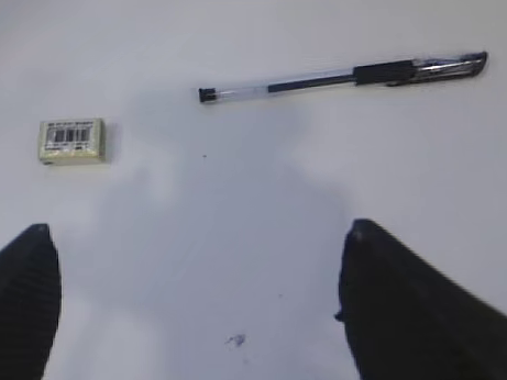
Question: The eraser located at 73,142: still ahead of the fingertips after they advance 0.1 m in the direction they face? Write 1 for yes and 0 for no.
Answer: 1

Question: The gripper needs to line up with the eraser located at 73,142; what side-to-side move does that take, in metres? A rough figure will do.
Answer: 0.06 left

